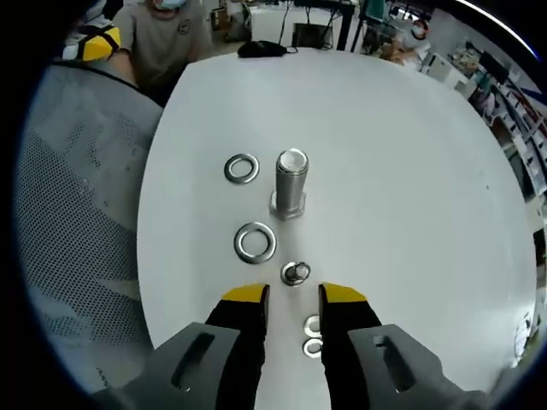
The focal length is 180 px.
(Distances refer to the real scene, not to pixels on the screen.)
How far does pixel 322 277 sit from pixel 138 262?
18.3cm

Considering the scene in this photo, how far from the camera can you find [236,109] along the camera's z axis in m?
0.219

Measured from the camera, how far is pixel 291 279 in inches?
5.31

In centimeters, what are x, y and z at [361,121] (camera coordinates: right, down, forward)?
(10.7, -11.8, 22.1)

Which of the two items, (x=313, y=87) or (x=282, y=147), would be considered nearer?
(x=282, y=147)

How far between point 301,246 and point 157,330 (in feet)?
0.551

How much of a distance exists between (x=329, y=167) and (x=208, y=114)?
0.596ft

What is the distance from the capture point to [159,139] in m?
0.199

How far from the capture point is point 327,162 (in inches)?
7.38

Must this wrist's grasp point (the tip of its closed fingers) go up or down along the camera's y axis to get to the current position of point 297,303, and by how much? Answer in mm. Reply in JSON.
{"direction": "down", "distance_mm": 25}

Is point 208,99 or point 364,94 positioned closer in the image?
point 208,99

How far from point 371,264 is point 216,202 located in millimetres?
156

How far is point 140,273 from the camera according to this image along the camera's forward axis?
0.428 ft

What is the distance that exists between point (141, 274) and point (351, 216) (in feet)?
0.722

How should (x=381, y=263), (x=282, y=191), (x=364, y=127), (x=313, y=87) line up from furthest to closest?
1. (x=313, y=87)
2. (x=364, y=127)
3. (x=381, y=263)
4. (x=282, y=191)

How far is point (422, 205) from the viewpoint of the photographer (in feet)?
0.571

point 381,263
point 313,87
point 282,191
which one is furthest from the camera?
point 313,87

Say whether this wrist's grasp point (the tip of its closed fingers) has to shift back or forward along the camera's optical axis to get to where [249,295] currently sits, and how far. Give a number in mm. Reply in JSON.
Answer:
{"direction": "back", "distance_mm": 35}

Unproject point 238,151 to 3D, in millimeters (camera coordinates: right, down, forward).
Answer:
(-52, -59, 189)

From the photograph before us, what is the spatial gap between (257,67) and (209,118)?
0.178 m

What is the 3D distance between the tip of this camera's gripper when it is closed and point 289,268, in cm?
1.8

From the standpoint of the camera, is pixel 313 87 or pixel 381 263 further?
pixel 313 87

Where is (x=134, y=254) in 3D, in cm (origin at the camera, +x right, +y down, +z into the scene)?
(-18.1, 6.0, 15.5)

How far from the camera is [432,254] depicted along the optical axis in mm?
151

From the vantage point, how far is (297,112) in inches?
8.65

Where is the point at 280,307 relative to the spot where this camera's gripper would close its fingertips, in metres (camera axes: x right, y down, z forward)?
(-0.015, 0.028, 0.003)

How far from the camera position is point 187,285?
13.2cm
